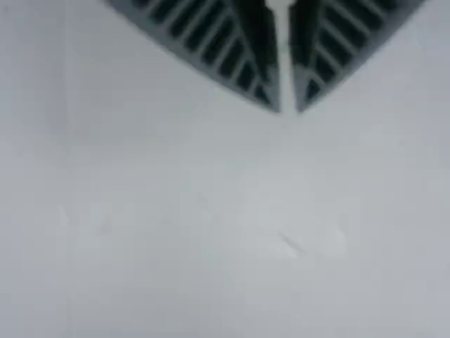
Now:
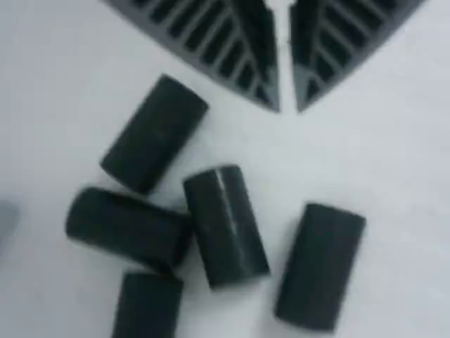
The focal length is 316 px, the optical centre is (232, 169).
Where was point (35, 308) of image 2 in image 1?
out of view
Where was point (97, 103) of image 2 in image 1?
out of view
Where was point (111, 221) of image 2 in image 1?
out of view
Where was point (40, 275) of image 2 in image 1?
out of view
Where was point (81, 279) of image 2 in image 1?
out of view
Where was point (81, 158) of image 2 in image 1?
out of view
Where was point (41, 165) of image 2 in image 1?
out of view
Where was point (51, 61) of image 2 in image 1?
out of view
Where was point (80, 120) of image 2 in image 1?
out of view
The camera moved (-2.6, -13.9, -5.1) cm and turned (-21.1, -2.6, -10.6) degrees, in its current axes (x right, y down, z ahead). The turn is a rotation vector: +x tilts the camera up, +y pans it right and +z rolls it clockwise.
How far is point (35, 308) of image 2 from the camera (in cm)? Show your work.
Match in image 1: out of view, so can't triangulate
Depth by eye ≈ 20.4 cm
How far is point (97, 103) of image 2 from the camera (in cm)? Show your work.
Match in image 1: out of view, so can't triangulate
Depth by eye ≈ 19.4 cm
